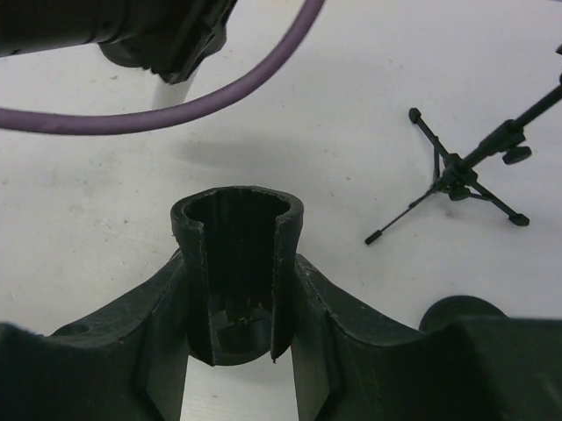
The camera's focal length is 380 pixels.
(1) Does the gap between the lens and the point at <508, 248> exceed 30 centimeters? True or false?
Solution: True.
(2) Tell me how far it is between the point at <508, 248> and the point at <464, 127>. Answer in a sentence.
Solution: Measured in 3D, the distance from the point at <508, 248> to the point at <464, 127> is 16.8 centimeters.
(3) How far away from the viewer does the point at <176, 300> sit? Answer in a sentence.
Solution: The estimated depth of the point at <176, 300> from the camera is 9.8 centimeters.
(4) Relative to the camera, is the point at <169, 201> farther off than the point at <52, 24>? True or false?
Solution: True.
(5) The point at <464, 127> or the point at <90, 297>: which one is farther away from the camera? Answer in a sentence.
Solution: Comparing the point at <464, 127> with the point at <90, 297>, the object at greater depth is the point at <464, 127>.
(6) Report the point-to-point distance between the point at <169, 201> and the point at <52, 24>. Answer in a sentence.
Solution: The actual distance between the point at <169, 201> and the point at <52, 24> is close to 31.6 centimeters.
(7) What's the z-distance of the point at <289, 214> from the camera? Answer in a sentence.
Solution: The distance from the camera to the point at <289, 214> is 11.0 centimeters.
